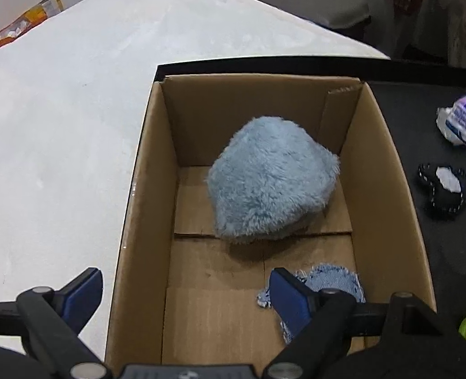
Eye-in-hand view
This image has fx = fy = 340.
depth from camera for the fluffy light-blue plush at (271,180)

7.5 in

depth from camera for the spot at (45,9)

44.5 in

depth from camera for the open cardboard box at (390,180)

7.2 in

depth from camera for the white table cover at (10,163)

12.5 in

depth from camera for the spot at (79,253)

9.9 in

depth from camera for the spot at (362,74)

13.8 in

